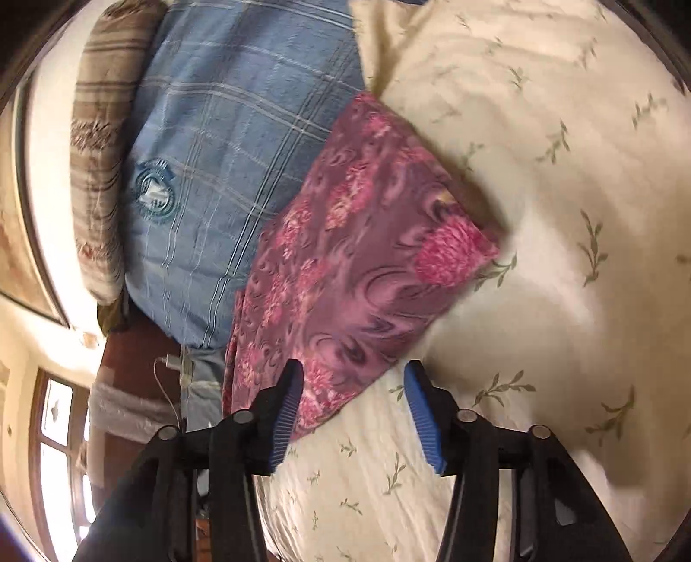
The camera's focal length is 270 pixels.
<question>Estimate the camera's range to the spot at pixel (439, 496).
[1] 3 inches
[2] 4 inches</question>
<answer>2</answer>
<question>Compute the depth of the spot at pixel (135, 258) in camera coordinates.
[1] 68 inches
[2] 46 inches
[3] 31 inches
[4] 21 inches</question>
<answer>4</answer>
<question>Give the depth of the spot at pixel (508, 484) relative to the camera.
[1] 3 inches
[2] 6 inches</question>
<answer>1</answer>
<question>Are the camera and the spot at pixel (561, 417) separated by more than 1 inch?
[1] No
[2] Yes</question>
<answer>2</answer>
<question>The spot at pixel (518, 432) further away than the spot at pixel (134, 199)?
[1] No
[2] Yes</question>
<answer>1</answer>
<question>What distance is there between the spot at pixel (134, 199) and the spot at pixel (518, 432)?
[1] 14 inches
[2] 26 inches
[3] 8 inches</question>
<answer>2</answer>
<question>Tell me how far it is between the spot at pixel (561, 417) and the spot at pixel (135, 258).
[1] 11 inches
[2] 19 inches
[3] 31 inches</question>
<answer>3</answer>
